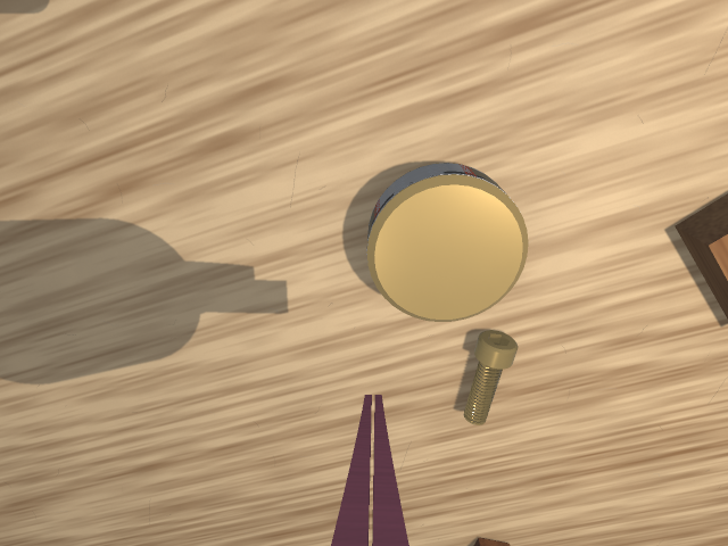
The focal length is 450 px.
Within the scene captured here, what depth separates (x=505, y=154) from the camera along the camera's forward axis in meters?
0.25

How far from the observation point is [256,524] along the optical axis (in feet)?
1.27

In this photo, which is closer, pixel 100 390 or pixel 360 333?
pixel 360 333

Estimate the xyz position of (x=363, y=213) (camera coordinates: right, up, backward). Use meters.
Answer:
(0.000, 0.035, -0.263)

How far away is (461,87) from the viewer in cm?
23.2

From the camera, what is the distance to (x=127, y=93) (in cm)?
23.8

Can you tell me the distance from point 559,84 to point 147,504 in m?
0.43

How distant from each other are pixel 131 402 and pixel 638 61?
38.2 centimetres

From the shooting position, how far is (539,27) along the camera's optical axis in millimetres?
220

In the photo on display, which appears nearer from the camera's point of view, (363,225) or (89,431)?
(363,225)

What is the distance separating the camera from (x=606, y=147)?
0.799 ft

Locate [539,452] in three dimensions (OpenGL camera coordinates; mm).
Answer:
(134, -136, -342)

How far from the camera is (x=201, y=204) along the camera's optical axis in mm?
263

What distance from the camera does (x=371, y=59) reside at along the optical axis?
0.23 meters

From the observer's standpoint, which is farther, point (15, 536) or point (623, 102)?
point (15, 536)

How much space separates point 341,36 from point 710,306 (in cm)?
27.5

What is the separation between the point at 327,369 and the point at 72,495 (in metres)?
0.26
